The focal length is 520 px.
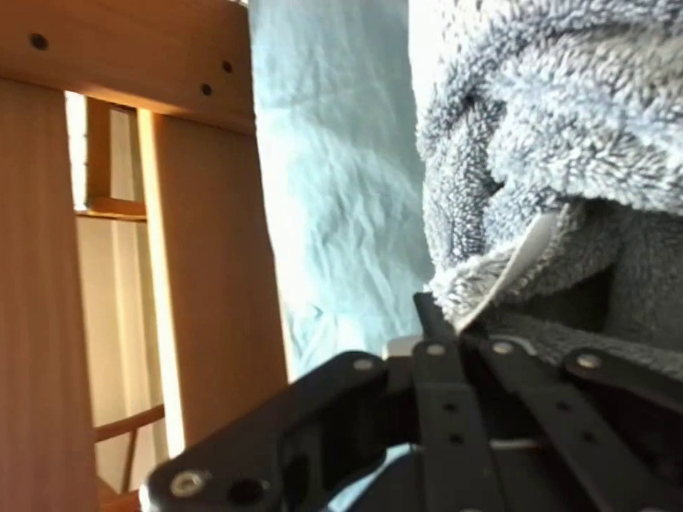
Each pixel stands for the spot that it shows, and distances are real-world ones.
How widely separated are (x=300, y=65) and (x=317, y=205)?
10.1 centimetres

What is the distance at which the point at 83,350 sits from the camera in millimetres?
415

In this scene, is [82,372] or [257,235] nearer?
[82,372]

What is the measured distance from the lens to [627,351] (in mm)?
136

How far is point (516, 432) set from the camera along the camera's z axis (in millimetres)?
104

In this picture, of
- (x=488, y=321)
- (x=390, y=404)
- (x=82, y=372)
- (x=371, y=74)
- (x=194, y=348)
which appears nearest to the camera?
(x=390, y=404)

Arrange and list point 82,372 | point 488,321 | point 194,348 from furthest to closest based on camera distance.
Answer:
point 194,348 > point 82,372 > point 488,321

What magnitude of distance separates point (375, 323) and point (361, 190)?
9.9 centimetres

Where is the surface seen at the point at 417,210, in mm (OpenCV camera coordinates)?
(52, -31, 354)

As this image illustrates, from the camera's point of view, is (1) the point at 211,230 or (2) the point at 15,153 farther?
(1) the point at 211,230

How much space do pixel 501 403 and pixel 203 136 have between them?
1.526 ft

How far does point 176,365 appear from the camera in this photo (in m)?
0.478

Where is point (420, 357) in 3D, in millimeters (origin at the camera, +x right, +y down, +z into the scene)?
(19, 24, 124)

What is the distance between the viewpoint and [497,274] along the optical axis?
0.144 meters

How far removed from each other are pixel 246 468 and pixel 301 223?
32.5 cm

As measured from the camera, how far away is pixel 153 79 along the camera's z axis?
459mm

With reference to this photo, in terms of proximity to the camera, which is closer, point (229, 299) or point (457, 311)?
point (457, 311)

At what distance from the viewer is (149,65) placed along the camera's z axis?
0.456 metres

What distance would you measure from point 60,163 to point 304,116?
0.201 m

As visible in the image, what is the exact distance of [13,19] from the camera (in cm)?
37.6

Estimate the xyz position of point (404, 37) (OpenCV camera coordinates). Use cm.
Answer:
(4.0, -13.9, 33.2)

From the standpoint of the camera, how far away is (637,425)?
0.351ft
